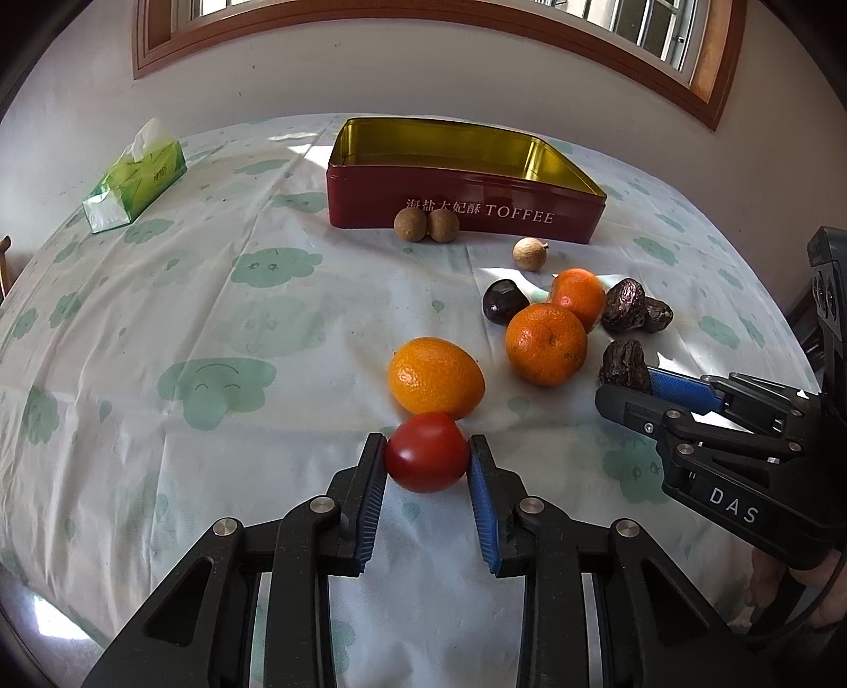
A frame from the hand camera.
- If pixel size alone were used to judge real size, would that method underestimate or overestimate the red tomato located at x=427, y=454 relative to the dark purple round fruit located at x=504, y=299? Return JSON.
- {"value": "overestimate"}
- At a constant speed, which of the dark purple round fruit located at x=504, y=299 or the red tomato located at x=427, y=454 would the camera reach sooner if heading straight for it? Return JSON.
- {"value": "the red tomato"}
